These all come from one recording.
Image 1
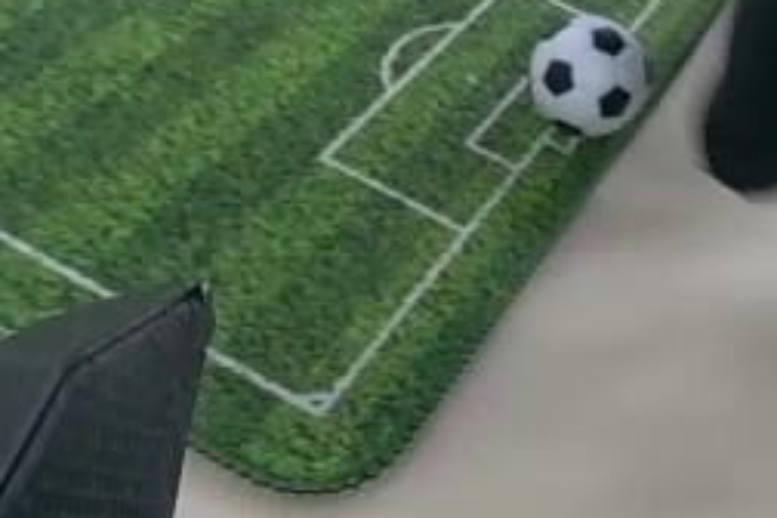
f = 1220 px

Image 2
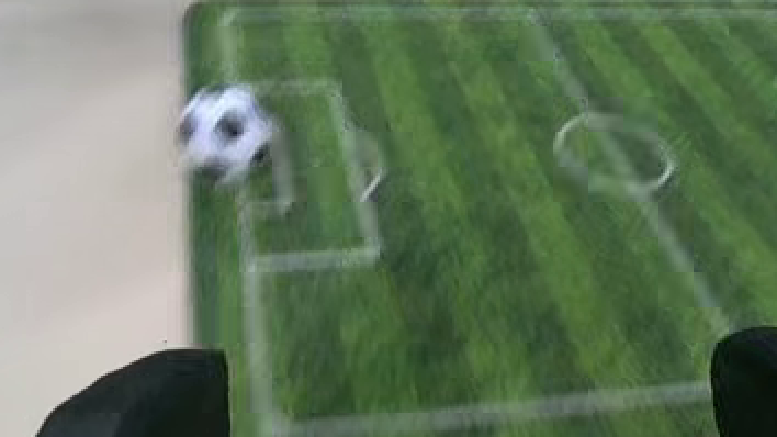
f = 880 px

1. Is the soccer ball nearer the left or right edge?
left
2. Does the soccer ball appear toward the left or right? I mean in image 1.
right
